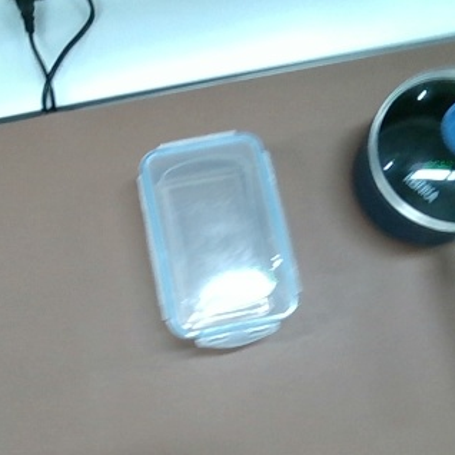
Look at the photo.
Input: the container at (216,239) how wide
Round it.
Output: 15 cm.
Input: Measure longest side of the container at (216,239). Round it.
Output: 23 cm.
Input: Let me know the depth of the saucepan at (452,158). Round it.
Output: 57 cm.
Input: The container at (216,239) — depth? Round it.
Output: 59 cm.
